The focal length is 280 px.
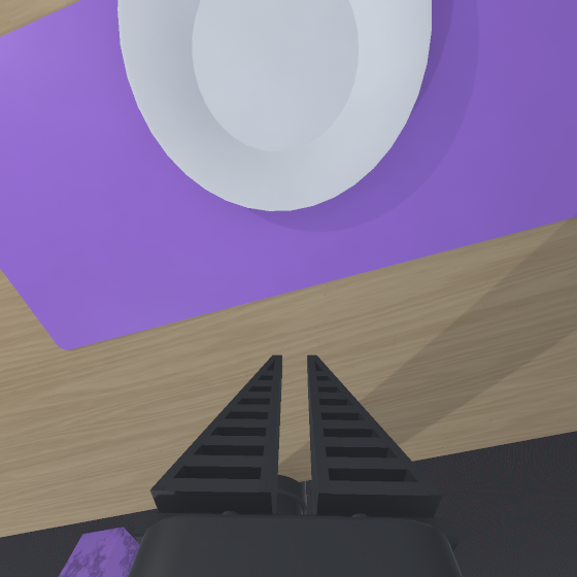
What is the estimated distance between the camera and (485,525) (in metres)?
1.793

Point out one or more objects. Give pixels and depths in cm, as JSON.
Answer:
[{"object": "plate", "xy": [275, 90], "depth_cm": 20.9}]

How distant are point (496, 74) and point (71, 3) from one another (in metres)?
0.302

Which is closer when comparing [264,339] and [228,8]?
[228,8]

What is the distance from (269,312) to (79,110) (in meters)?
0.227

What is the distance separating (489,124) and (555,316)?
7.99 inches

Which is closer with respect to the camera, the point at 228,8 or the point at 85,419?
the point at 228,8

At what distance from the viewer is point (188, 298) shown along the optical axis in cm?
28.4

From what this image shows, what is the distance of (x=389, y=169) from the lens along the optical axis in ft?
0.762

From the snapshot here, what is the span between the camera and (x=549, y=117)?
0.215 metres

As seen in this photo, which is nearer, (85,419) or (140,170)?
(140,170)

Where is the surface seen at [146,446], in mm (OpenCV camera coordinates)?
(-187, 209, 376)

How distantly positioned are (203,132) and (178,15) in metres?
0.069

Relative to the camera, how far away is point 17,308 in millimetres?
295

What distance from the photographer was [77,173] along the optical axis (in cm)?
23.9

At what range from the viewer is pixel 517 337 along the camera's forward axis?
11.65 inches

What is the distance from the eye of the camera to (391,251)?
0.260m

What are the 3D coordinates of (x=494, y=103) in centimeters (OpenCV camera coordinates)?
(15.3, -13.8, 21.3)
